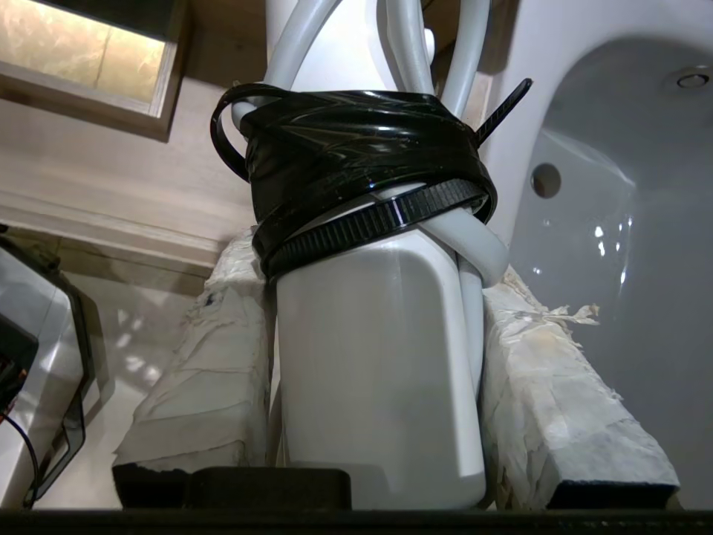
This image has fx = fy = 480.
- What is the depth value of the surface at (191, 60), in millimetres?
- 872 mm.
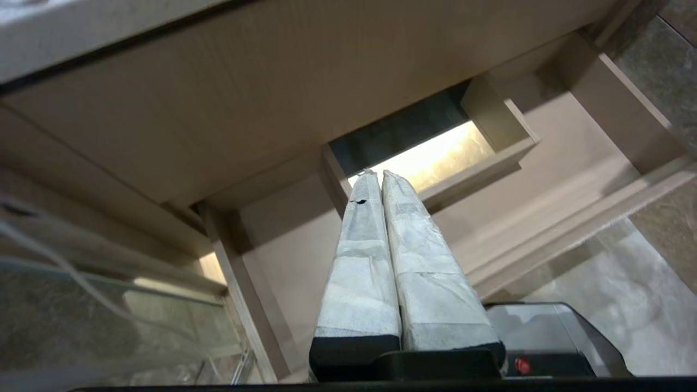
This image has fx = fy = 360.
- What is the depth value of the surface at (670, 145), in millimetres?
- 770 mm.
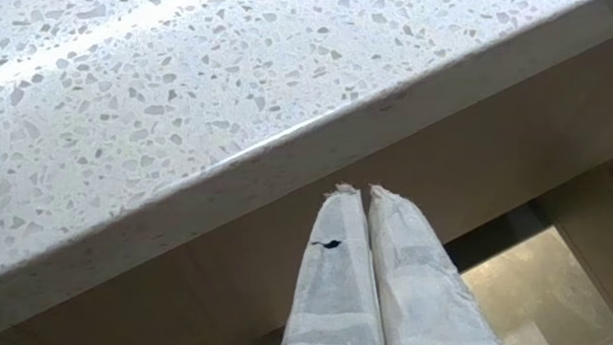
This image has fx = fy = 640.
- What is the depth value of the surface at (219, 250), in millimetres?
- 254 mm.
